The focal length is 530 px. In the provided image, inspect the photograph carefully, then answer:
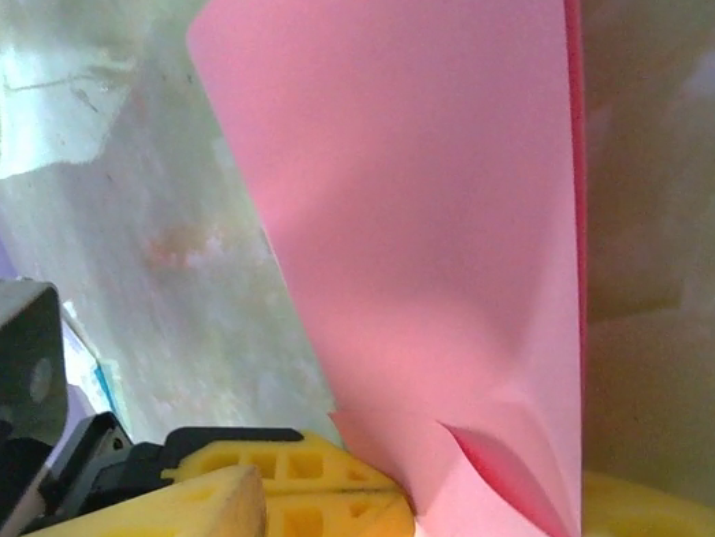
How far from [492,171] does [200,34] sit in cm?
9.1

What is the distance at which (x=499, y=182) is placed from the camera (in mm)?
84

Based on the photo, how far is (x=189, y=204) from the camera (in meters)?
0.183

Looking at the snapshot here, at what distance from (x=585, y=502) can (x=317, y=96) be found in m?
0.087

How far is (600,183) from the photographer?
2.89 inches

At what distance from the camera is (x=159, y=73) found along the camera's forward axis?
0.164m

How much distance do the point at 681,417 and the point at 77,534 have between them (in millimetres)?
86

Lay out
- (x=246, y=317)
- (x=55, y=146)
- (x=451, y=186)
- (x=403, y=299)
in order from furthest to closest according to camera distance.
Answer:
(x=55, y=146) > (x=246, y=317) > (x=403, y=299) > (x=451, y=186)

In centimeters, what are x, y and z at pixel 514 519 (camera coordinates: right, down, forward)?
(3.2, 5.1, 10.6)

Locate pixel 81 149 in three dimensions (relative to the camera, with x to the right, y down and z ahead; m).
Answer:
(-0.130, -0.056, 0.255)

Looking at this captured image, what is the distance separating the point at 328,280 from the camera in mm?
132

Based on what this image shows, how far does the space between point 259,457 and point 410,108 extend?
107 millimetres

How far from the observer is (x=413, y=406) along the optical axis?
12.4 centimetres

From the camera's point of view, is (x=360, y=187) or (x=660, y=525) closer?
(x=660, y=525)

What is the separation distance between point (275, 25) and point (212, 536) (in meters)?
0.095

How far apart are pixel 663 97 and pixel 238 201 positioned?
117 mm

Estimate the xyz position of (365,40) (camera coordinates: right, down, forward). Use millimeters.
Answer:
(2, -40, 94)

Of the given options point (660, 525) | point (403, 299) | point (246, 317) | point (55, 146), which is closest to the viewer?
point (660, 525)

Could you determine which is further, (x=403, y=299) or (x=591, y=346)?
(x=403, y=299)

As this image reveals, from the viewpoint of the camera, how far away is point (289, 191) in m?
0.130

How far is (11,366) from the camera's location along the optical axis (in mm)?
113

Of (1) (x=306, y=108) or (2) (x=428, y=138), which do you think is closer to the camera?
(2) (x=428, y=138)

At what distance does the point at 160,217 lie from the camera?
0.684 feet
